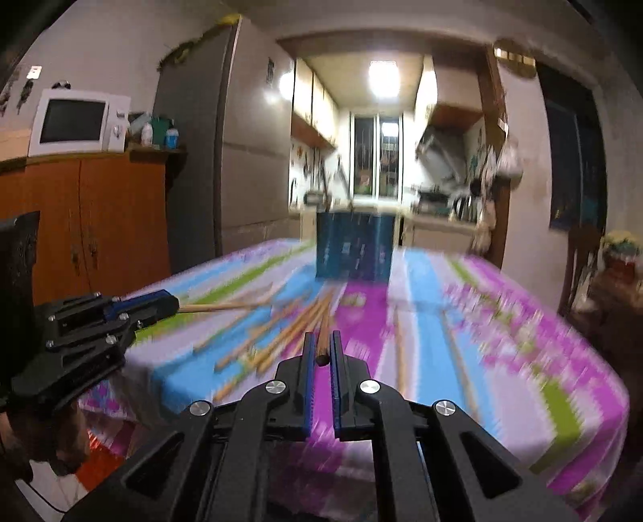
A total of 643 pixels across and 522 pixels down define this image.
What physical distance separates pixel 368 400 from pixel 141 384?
243 millimetres

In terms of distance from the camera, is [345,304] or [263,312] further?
[345,304]

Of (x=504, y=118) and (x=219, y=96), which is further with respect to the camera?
(x=504, y=118)

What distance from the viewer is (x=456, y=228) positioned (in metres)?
1.48

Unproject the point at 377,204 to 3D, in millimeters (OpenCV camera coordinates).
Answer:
(815, -977, 3331)

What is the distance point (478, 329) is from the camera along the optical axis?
0.908 ft

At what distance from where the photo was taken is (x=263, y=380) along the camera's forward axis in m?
0.20

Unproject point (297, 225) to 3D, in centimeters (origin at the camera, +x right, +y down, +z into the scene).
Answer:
(-16.7, -35.5, 181.8)

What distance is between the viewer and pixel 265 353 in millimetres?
243

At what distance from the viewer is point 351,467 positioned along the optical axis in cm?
13.5

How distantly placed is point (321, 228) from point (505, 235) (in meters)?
1.30

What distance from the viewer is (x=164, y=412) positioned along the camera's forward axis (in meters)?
0.18

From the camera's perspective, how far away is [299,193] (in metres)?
3.06

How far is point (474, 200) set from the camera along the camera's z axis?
1494 mm

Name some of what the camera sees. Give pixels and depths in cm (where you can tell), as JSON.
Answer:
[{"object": "orange cabinet", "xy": [93, 221]}, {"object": "microwave", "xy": [76, 123]}, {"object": "blue utensil holder", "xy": [354, 247], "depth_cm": 44.7}]

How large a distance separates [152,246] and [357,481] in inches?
40.39

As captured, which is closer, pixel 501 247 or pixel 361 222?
pixel 361 222

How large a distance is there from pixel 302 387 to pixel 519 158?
1.62 m
